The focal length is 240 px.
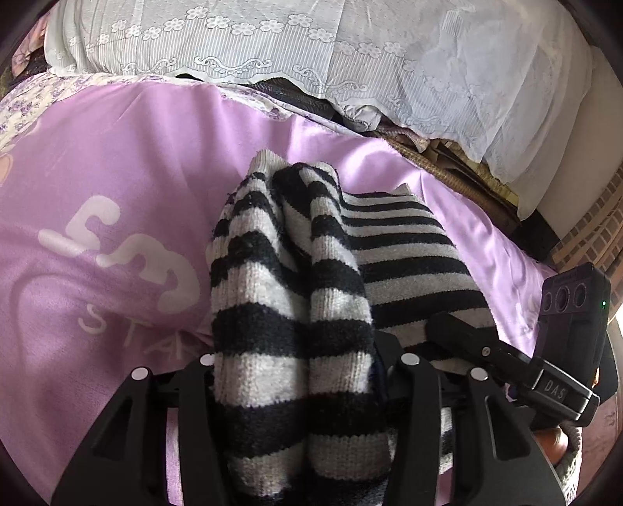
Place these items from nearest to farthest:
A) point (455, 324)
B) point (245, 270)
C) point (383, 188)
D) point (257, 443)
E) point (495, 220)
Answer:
point (257, 443), point (245, 270), point (455, 324), point (383, 188), point (495, 220)

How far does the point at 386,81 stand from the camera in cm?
42.2

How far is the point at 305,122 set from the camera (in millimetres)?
340

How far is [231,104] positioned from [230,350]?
341 mm

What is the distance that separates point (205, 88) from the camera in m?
0.29

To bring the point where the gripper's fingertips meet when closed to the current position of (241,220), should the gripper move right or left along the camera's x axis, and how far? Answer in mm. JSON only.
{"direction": "left", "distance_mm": 30}

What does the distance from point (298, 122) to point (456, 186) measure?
1.674 ft

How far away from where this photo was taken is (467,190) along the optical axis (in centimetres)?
59.1

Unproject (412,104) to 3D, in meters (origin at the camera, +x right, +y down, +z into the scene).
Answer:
(0.243, -0.354, 0.442)

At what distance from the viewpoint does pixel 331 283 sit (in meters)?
0.10

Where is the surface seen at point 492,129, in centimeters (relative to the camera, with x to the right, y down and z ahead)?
(47.5, -32.5, 41.9)

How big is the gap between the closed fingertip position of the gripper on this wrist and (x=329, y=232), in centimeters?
5.0

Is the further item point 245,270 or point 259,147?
point 259,147

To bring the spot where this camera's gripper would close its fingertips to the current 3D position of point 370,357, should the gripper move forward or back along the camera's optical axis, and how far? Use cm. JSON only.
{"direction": "back", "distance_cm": 5.1}

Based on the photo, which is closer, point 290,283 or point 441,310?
point 290,283

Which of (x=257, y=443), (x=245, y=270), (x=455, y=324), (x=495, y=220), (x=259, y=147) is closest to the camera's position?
(x=257, y=443)

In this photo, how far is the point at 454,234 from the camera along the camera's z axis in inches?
12.78

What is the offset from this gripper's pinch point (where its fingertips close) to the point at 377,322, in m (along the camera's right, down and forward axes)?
(0.040, 0.004, 0.001)

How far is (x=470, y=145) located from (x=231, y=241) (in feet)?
2.12

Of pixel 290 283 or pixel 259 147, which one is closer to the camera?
pixel 290 283

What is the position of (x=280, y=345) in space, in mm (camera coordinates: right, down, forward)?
(-10, 31, 79)

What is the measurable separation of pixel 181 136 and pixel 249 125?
0.10 m

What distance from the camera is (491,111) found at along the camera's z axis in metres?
0.39

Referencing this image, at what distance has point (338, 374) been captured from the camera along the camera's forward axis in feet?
0.24

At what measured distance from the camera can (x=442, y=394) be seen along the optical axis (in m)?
0.07

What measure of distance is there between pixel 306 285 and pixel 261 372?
0.157ft

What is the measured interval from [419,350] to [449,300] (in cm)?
3.6
